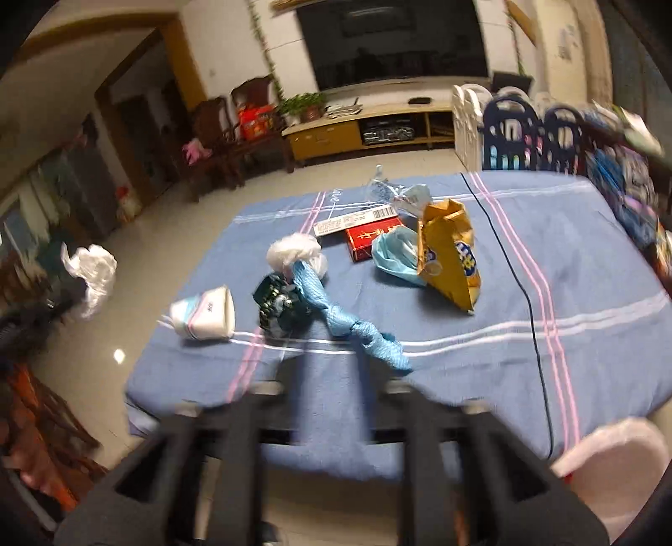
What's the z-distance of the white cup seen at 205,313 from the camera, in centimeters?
30.9 cm
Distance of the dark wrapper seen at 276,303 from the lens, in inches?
11.1 in
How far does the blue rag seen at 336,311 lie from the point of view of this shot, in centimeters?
27.4 cm
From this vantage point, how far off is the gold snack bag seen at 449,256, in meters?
0.231 m
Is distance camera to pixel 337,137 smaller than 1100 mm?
no
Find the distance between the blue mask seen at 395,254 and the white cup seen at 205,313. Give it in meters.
0.257 m
